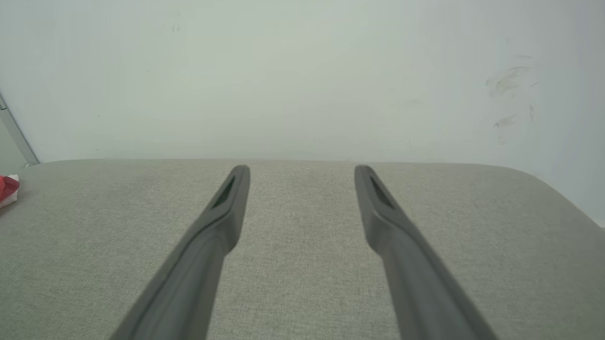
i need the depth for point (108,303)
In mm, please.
259 mm
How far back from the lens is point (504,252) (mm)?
299 mm
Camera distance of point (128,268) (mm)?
293 mm
